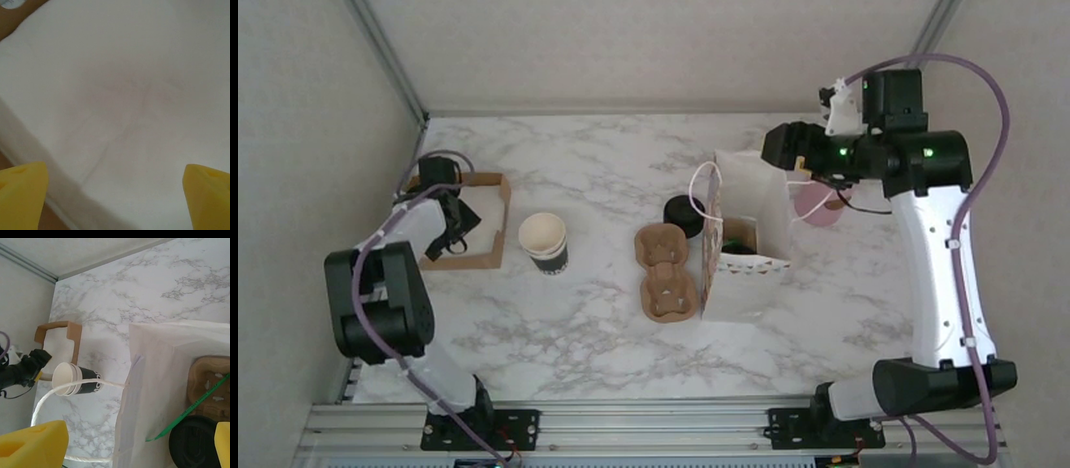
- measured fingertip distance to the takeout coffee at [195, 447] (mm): 221
